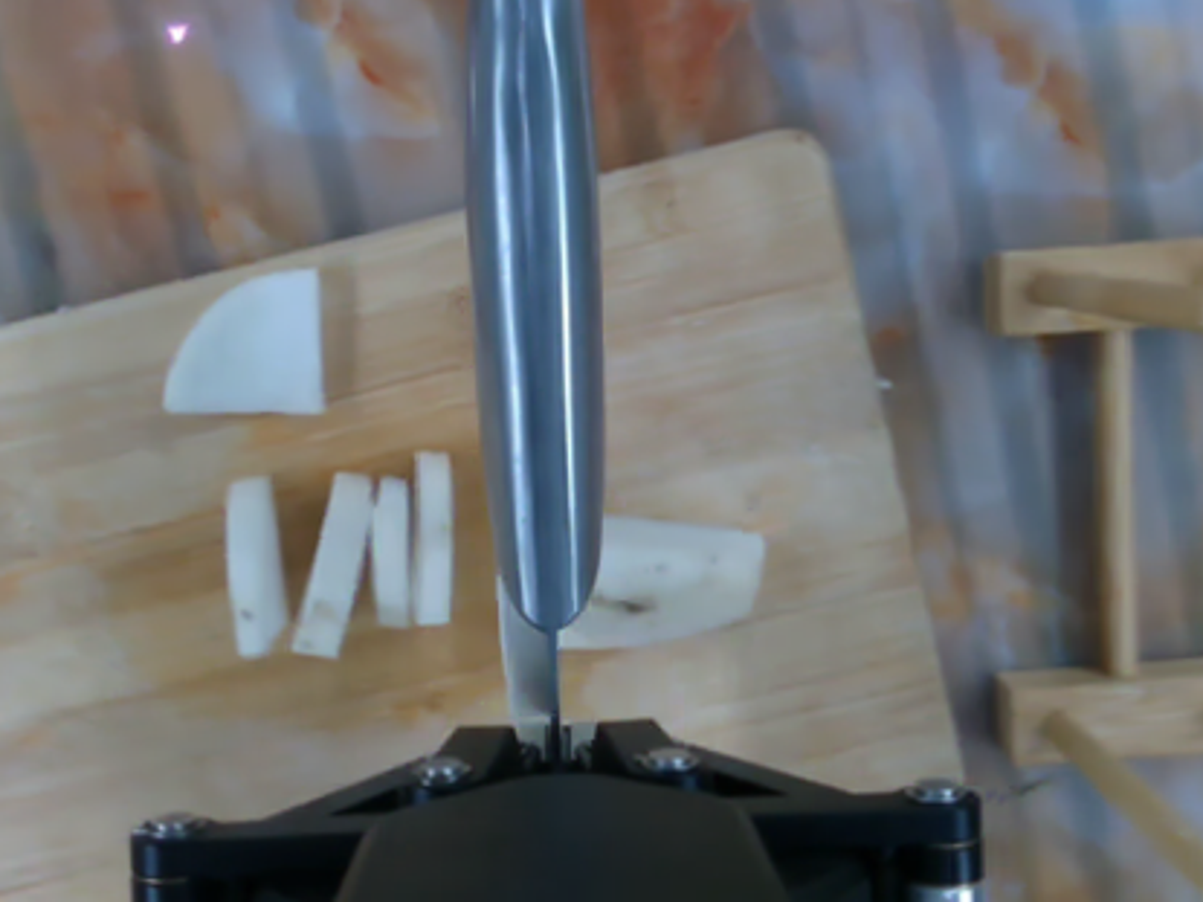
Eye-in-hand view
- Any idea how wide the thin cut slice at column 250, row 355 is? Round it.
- ~0.03m.
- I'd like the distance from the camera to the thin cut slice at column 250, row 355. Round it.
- ~0.32m.
